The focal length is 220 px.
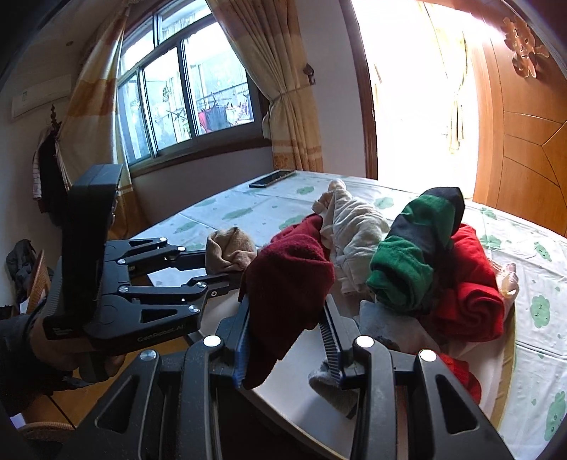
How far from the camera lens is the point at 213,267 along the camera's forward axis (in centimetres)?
18.0

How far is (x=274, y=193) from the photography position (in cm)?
55.4

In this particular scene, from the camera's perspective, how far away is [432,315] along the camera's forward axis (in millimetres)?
140

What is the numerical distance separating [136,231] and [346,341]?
7.079 ft

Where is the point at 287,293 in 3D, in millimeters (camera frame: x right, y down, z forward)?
(1, 22, 98)

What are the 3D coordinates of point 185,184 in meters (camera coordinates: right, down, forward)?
(-0.756, -0.451, 1.471)

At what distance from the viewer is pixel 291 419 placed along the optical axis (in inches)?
4.90

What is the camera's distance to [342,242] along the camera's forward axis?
0.744 ft

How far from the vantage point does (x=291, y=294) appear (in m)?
0.098

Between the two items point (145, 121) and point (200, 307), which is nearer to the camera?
point (200, 307)

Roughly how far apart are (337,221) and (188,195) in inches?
60.95

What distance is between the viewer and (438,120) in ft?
6.046

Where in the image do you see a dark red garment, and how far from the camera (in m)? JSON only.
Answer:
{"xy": [291, 272], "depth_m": 0.099}

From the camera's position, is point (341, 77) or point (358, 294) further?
point (341, 77)

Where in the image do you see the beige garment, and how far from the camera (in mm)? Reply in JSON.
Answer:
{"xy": [230, 248], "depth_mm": 188}

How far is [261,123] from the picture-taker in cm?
111.6

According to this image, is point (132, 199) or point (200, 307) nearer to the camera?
point (200, 307)

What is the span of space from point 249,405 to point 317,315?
12.3cm

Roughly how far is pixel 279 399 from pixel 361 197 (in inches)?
16.76
